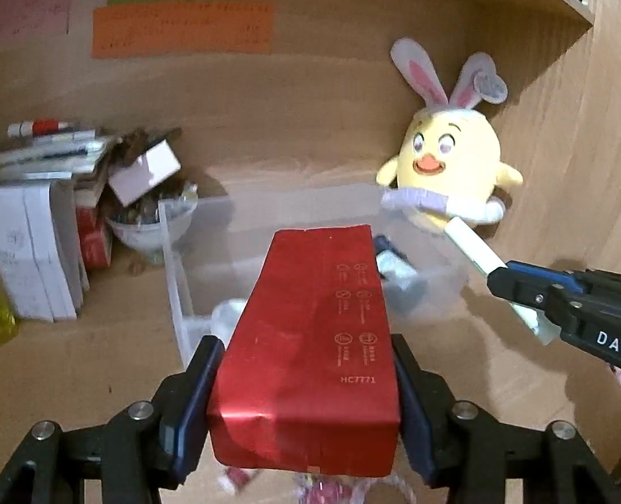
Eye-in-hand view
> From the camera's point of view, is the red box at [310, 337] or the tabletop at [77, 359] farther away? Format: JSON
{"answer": "tabletop"}
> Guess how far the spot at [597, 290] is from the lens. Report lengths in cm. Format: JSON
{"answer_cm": 16.7}
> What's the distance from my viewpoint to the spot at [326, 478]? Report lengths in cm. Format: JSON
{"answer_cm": 19.0}
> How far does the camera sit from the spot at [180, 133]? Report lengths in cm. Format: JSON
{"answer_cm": 37.7}
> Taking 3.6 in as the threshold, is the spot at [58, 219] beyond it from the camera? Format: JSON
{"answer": true}
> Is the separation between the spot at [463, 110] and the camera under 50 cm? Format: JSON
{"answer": true}
